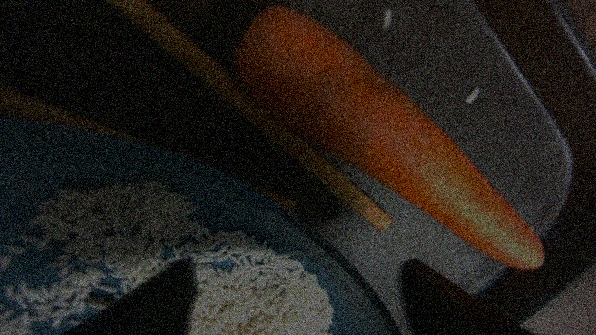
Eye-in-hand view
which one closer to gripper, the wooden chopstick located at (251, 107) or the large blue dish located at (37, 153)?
The wooden chopstick
